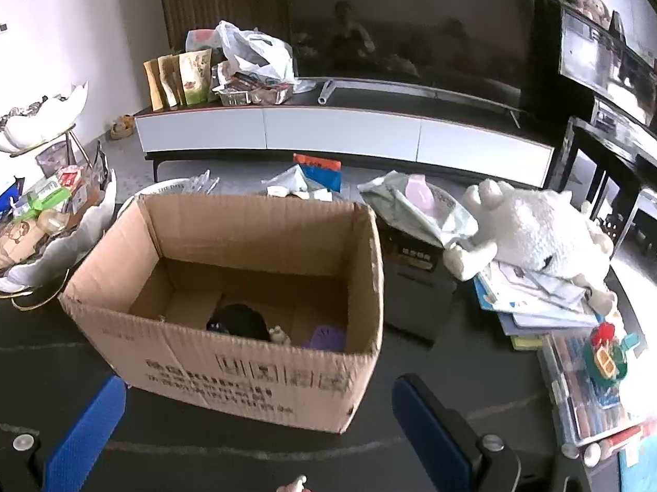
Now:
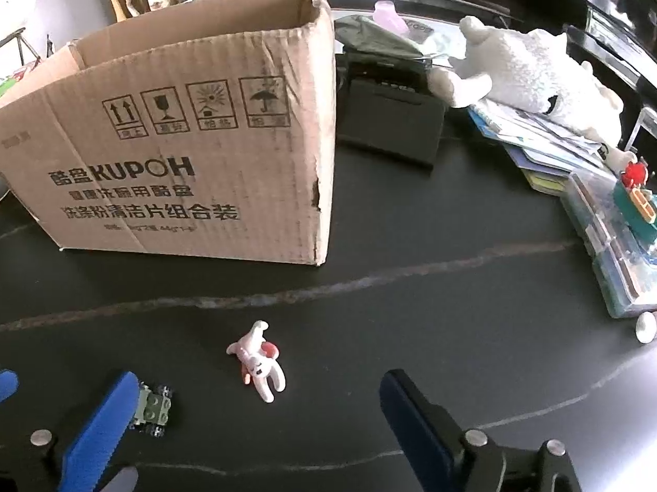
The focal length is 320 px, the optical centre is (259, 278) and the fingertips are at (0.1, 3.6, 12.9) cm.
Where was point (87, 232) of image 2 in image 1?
[161, 388]
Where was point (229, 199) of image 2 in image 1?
[291, 406]
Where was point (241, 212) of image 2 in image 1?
[296, 411]
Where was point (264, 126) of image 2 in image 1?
[328, 389]
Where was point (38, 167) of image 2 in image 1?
[134, 353]
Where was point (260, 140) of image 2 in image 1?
[323, 393]
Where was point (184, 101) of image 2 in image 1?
[279, 372]
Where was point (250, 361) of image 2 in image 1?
out of view
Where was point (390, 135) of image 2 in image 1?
[406, 313]
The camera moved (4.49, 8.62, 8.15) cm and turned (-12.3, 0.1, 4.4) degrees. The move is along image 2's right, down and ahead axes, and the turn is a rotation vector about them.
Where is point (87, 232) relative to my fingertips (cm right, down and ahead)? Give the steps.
In image 1: (161, 388)
Lens distortion: too large to triangulate
Estimated depth ≈ 22.1 cm
Right of the camera ≈ -13.4 cm
Down from the camera ≈ -3.6 cm
From the fingertips = (right, down, depth) − fingertips = (-13.4, -3.6, 22.1) − (0.1, 3.6, 12.9) = (-13.5, -7.2, 9.2) cm
Between the fingers? no
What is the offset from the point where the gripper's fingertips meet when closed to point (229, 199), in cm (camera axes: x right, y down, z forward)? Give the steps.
In image 1: (291, 406)
Lens distortion: too large to triangulate
Estimated depth ≈ 16.3 cm
Right of the camera = (x − centre x) × depth / focal length = (229 − 259) × 16.3 / 320 = -1.5 cm
Down from the camera = (y − centre y) × depth / focal length = (199 − 278) × 16.3 / 320 = -4.0 cm
From the fingertips = (right, down, depth) − fingertips = (-1.5, -4.0, 16.3) − (0.1, 3.6, 12.9) = (-1.6, -7.6, 3.4) cm
Between the fingers? no
